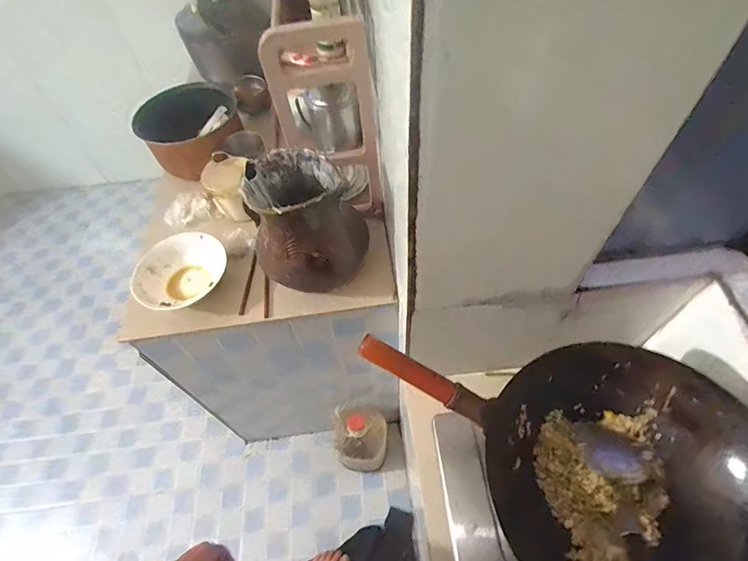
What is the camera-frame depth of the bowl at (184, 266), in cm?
78.2
